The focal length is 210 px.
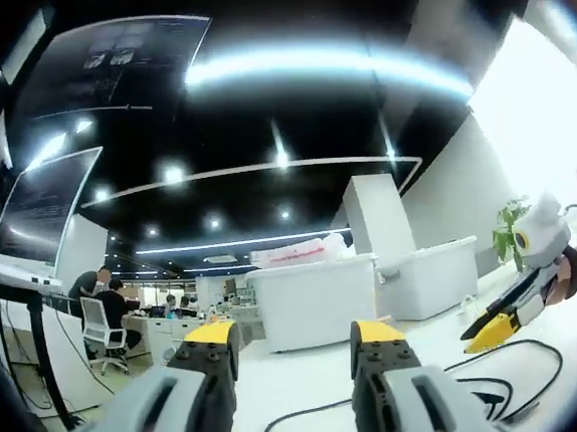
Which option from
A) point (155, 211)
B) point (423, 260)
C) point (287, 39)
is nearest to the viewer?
point (423, 260)

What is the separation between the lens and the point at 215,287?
5.569 m

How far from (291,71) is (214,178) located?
210.2cm

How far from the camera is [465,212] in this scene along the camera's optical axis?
90.50 inches

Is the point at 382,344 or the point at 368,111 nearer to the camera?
the point at 382,344

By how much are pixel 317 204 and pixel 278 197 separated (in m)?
0.882

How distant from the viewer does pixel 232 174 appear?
3272mm

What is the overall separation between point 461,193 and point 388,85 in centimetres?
189.4

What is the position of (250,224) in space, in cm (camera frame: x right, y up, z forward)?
(-87.4, -19.6, 486.0)

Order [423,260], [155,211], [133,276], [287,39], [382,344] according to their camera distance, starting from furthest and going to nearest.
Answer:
[133,276] → [155,211] → [287,39] → [423,260] → [382,344]

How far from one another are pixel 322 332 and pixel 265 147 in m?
2.662

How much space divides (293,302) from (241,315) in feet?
2.815

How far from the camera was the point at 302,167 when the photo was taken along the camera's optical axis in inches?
130.88

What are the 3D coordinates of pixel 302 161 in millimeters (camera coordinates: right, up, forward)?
(191, 786, 2968)

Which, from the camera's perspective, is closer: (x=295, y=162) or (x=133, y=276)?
(x=295, y=162)

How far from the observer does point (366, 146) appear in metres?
2.931

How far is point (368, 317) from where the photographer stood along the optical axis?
593 mm

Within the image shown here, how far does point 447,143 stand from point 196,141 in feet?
12.299

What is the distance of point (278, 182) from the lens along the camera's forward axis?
3621 millimetres

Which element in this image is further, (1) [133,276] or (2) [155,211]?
(1) [133,276]

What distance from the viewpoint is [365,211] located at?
2.946 metres

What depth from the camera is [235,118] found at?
2338 millimetres

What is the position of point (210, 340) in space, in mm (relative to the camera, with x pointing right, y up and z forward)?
(-35, -54, 77)
